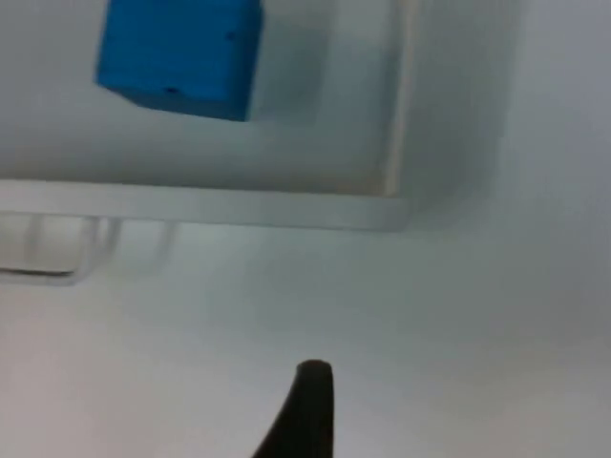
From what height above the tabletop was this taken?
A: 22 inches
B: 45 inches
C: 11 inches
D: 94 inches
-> C
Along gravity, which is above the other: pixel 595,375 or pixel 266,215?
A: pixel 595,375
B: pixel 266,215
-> B
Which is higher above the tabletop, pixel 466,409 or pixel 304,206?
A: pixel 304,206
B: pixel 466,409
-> A
